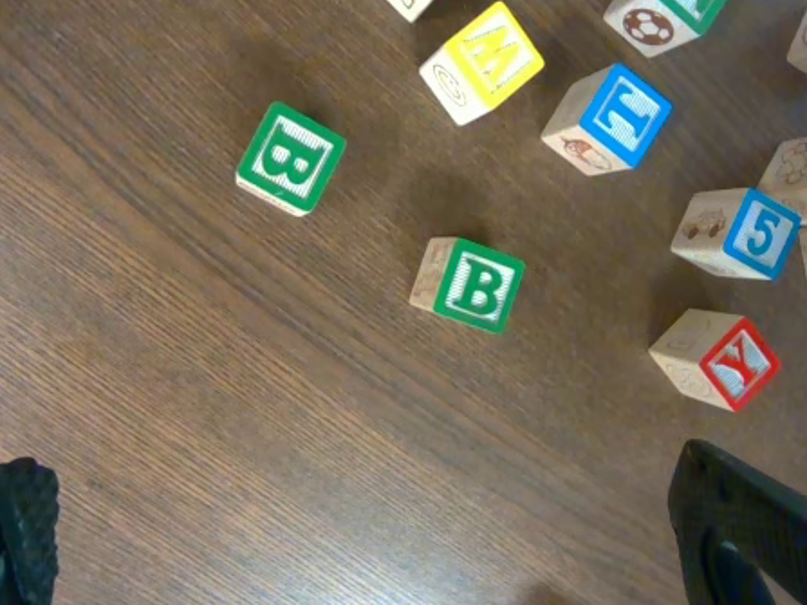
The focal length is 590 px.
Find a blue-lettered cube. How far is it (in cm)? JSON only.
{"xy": [611, 114], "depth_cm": 22.5}
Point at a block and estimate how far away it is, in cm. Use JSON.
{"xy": [486, 62], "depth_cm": 21.6}
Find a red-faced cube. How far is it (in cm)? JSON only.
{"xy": [712, 353], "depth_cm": 24.1}
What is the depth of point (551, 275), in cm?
25.8
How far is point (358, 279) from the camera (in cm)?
24.3
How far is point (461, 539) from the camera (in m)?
0.26
